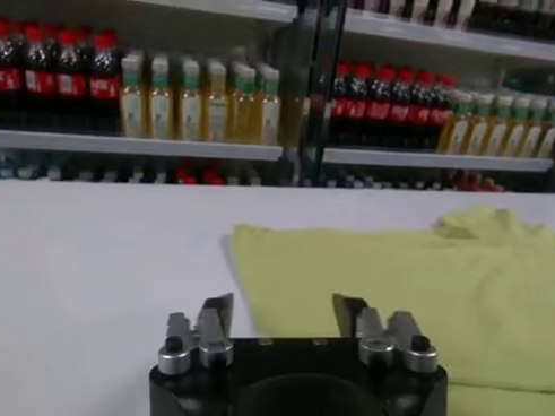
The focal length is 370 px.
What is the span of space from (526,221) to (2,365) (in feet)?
2.096

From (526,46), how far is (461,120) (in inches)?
10.87

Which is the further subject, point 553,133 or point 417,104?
point 553,133

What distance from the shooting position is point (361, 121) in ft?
3.676

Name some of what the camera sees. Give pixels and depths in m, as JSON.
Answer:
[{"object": "white table", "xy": [48, 283], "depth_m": 0.289}]

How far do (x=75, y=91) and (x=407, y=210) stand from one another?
2.656ft

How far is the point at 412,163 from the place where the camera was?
1.179 meters

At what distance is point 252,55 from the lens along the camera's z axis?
4.074 feet

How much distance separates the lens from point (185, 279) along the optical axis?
0.319m

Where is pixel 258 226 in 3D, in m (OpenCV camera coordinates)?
(-0.022, 0.021, 0.422)

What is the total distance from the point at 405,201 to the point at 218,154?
581mm

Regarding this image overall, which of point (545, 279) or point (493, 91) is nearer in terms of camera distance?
point (545, 279)

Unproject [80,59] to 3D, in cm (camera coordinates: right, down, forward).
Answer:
(-47.0, -35.4, 87.1)

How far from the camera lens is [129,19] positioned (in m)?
1.111

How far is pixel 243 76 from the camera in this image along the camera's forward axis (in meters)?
0.991

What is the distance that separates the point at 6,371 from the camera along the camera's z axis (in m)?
0.212

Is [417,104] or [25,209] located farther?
[417,104]

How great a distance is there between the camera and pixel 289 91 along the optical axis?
3.285 ft
